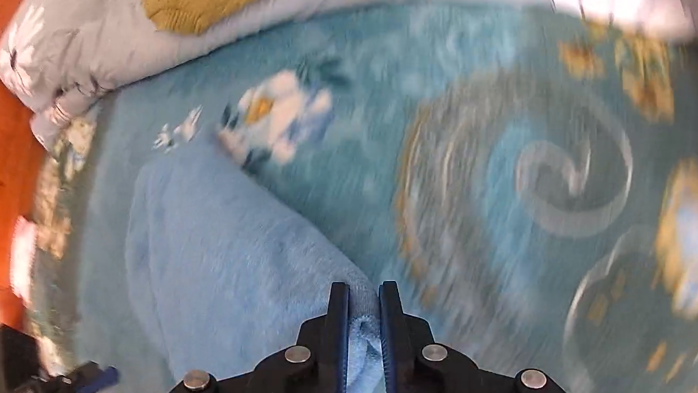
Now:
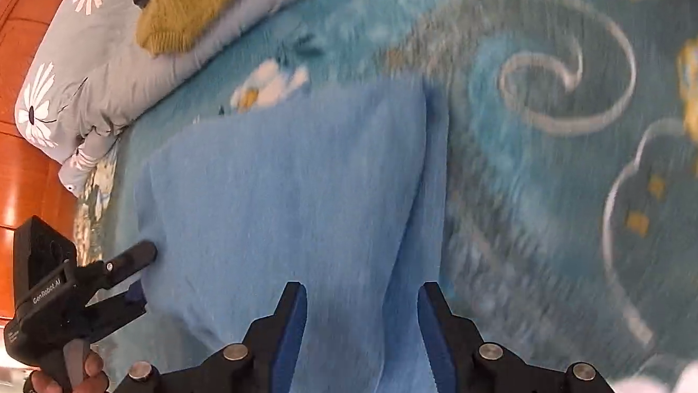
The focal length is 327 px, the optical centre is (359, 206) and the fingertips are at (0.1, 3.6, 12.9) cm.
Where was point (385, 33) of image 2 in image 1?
[419, 84]
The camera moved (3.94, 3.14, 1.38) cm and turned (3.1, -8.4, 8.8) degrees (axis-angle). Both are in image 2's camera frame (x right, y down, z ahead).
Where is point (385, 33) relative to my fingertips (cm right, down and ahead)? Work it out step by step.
Match in image 1: (419, 84)
Lens distortion: large, but it has little effect on this depth
Corrected for the turn = (419, 84) rotated by (-3.1, 8.4, -8.8) degrees = (450, 88)
Shift in x = 450 − 385 = 65 px
Pixels from centre = 450 − 359 = 91 px
Depth = (focal length × move right − pixels from centre × move ahead) ÷ shift = (327 × 3.94 − 91 × 1.38) ÷ 65 = (1288.38 − 125.58) ÷ 65 = 1162.8 ÷ 65 = 17.9 cm
Right of the camera ≈ 1.6 cm
Down from the camera ≈ -10.6 cm
Offset = (right, down, depth) − fingertips = (1.6, -10.6, 17.9) − (0.1, 3.6, 12.9) = (1.5, -14.2, 5.0) cm
Between the fingers? no
